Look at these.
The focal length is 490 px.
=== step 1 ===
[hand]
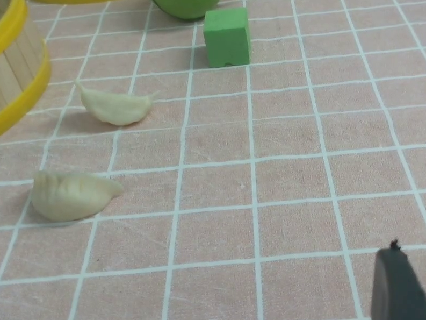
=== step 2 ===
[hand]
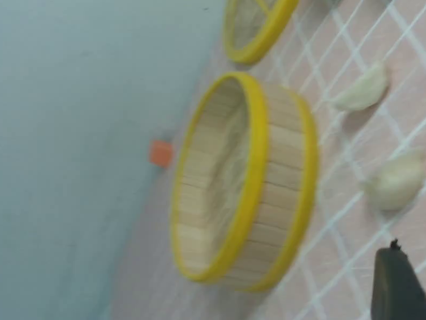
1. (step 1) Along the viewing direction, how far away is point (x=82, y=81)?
42.6 cm
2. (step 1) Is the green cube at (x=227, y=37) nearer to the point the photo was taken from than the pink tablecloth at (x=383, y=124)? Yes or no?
No
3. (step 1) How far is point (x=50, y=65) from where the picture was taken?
44.4 cm
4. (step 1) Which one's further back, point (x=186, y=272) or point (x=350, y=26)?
Point (x=350, y=26)
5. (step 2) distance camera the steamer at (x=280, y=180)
41.1 cm
